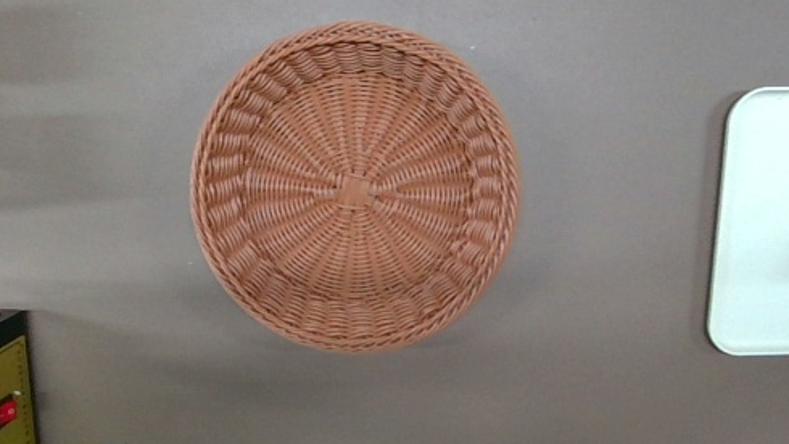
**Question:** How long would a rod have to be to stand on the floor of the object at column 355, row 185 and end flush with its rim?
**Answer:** 4.6cm

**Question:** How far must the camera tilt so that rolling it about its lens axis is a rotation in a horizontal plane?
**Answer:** 8°

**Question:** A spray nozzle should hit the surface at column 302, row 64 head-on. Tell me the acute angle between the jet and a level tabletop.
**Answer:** 32°

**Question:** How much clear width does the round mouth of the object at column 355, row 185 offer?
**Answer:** 27.6cm

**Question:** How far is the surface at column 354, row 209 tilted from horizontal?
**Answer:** 1°

